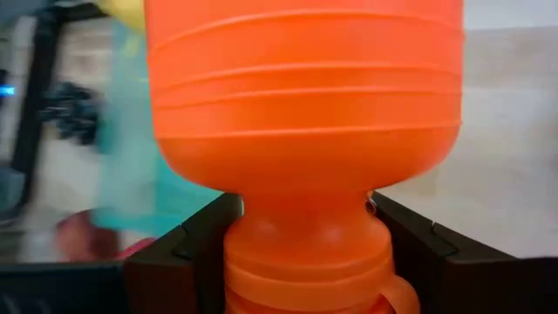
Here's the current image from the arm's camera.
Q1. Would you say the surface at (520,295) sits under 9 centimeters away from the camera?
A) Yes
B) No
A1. A

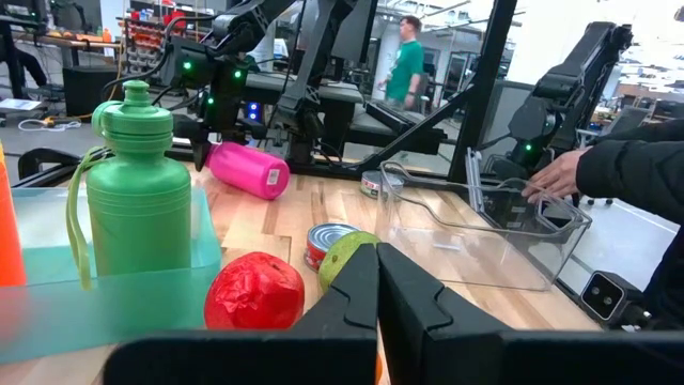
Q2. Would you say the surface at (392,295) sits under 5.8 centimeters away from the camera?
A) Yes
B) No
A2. B

